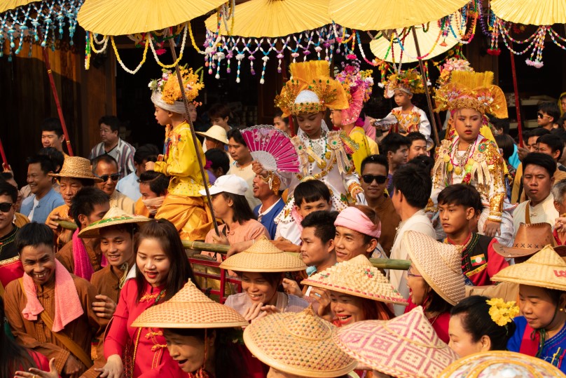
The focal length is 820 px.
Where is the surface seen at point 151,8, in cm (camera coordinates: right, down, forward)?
(-78, -107, 489)

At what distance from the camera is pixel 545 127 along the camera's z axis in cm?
911

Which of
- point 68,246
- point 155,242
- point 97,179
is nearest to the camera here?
point 155,242

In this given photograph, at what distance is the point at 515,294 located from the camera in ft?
13.3

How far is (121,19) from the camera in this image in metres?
4.91

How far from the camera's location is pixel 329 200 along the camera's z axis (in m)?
5.36

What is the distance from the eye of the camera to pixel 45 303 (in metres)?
4.59

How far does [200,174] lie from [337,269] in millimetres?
3014

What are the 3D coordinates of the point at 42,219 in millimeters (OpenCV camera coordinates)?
(-2070, 265, 7090)

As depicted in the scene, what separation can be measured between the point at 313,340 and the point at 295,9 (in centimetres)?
401

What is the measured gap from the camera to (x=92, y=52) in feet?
31.4

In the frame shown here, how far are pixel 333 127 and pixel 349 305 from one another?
17.6 feet

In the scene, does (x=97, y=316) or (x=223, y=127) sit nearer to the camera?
(x=97, y=316)

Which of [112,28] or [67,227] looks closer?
[112,28]

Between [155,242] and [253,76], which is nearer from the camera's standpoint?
[155,242]

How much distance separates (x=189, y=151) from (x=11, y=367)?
2.92m

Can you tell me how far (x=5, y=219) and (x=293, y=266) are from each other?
260 cm

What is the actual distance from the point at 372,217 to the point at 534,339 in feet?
4.29

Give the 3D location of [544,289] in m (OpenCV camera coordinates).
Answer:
(1.09, 0.42, 3.43)

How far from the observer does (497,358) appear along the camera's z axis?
2088 mm

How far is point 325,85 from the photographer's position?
630cm

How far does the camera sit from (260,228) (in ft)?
17.6

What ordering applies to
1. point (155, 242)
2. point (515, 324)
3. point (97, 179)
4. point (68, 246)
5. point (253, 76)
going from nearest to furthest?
1. point (515, 324)
2. point (155, 242)
3. point (68, 246)
4. point (97, 179)
5. point (253, 76)
